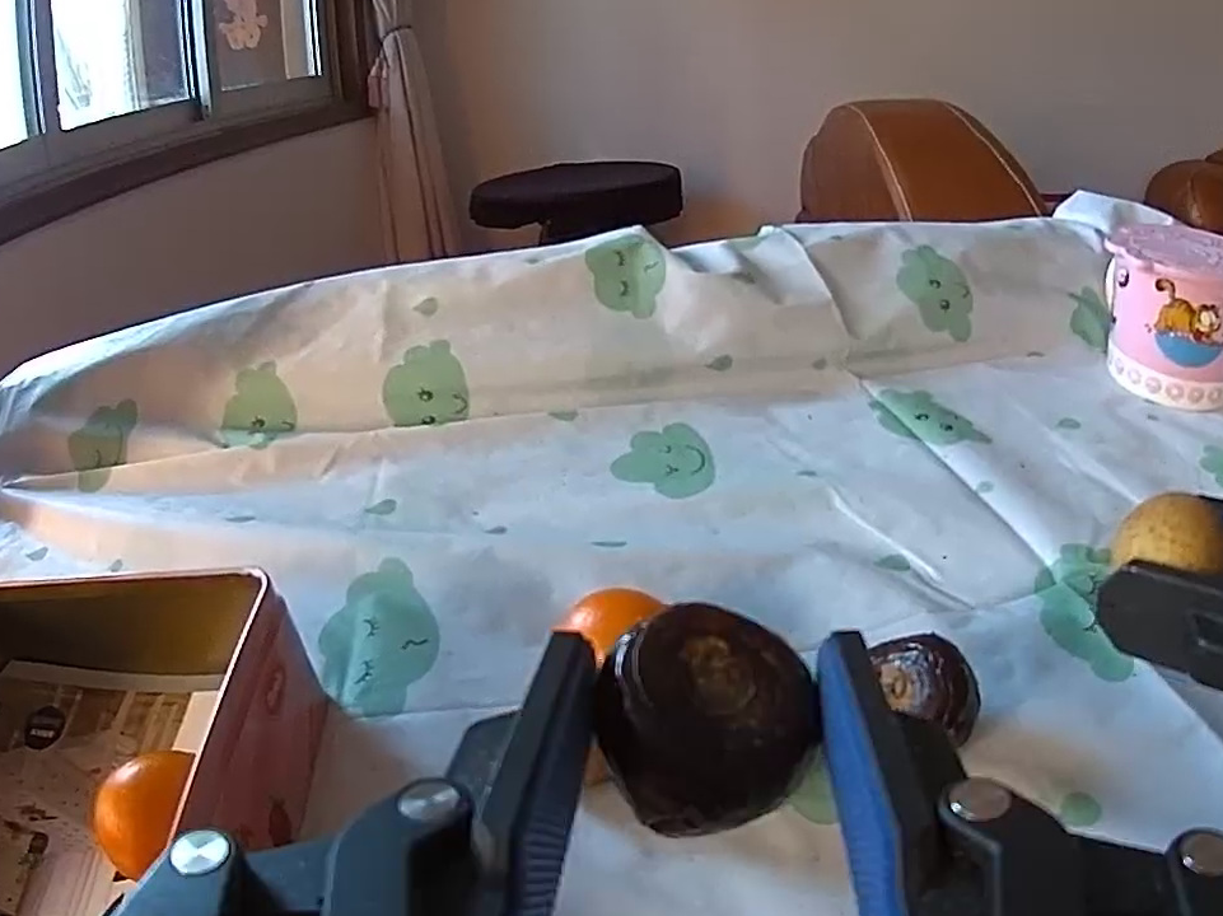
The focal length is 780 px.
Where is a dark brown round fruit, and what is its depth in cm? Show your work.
Location: (701, 702)
Edge pixels: (613, 777), (797, 656)
Size in pixels = √((797 - 613)² + (777 - 656)²) = 220 px
Actual size ≈ 3.3 cm
Depth = focal length × actual size / size in pixels = 780 × 3.3 / 220 = 11.7 cm
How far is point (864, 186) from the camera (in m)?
1.419
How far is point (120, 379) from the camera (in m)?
0.338
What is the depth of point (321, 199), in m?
1.806
